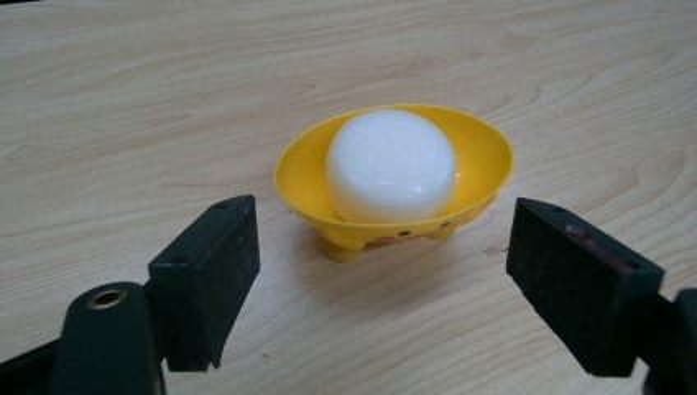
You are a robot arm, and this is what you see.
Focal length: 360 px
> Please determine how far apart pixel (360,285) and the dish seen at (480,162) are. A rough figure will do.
4 inches
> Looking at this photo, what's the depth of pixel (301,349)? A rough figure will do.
7 inches
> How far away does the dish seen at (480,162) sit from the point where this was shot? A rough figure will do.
8 inches
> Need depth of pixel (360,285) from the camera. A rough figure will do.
8 inches
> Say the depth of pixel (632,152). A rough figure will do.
11 inches
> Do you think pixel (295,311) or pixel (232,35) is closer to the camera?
pixel (295,311)
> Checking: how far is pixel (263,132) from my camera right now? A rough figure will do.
10 inches
